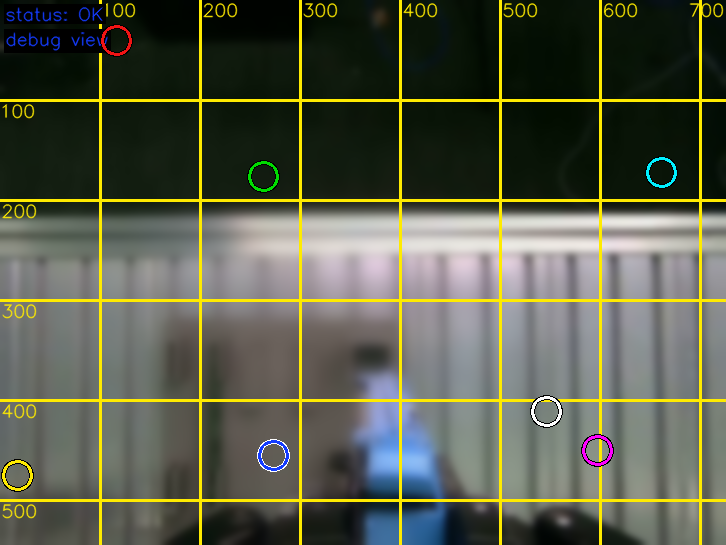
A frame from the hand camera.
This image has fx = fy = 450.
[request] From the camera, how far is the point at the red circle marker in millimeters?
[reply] Approximately 1229 mm
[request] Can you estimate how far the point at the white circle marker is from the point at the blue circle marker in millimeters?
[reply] Approximately 244 mm
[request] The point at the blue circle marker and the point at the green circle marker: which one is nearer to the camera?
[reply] The point at the blue circle marker
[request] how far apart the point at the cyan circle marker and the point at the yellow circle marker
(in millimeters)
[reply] Approximately 1514 mm
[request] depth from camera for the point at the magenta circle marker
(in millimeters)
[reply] Approximately 401 mm
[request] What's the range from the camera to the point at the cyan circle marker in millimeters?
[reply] Approximately 1257 mm
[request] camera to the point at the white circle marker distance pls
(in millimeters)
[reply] Approximately 401 mm
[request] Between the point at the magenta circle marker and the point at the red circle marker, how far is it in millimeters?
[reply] Approximately 1467 mm
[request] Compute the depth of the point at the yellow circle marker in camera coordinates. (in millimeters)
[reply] Approximately 390 mm
